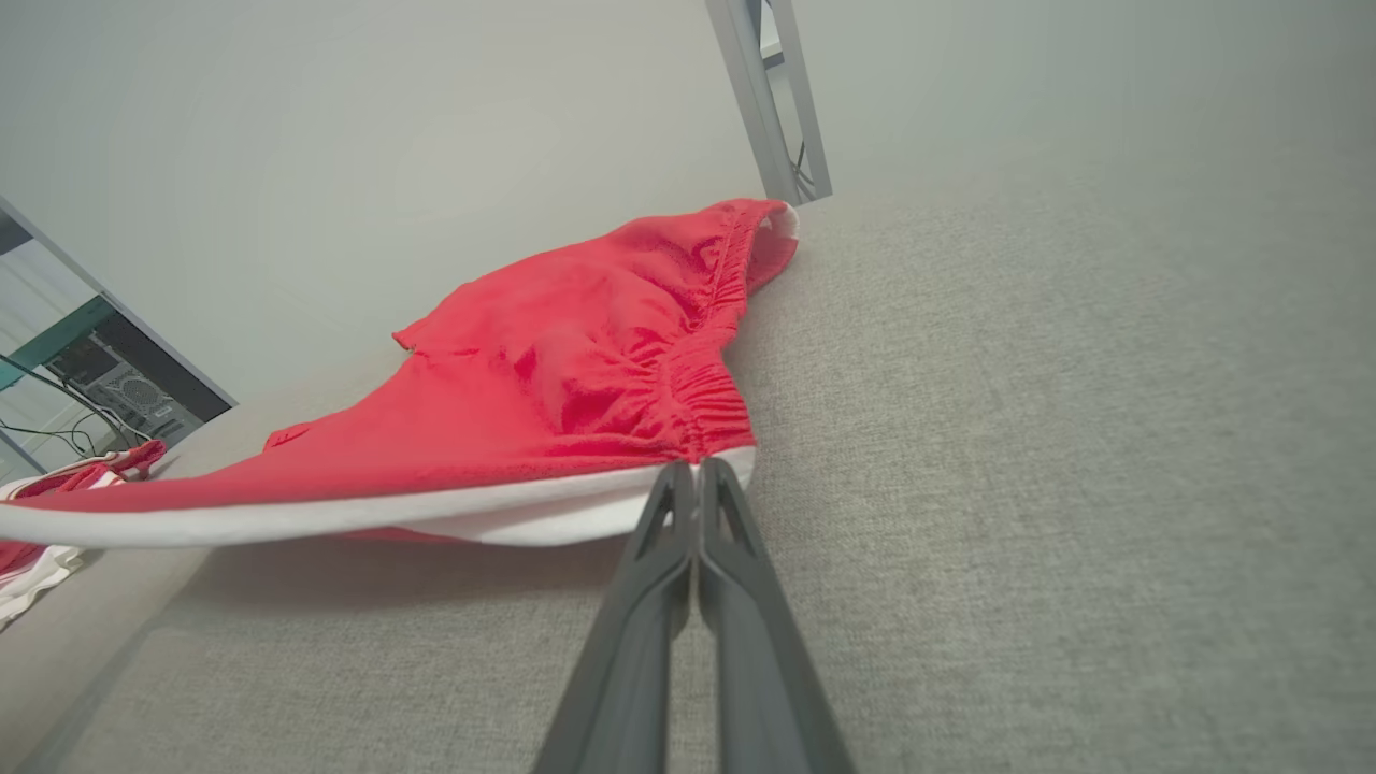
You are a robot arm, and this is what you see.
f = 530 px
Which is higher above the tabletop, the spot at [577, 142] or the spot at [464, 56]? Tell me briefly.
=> It's the spot at [464, 56].
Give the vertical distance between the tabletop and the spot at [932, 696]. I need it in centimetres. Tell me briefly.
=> Its height is 0.0 centimetres.
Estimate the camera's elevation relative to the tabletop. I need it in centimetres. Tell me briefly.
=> It's 11.7 centimetres up.
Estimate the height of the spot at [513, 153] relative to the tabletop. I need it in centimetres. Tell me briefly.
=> Its height is 3.7 centimetres.
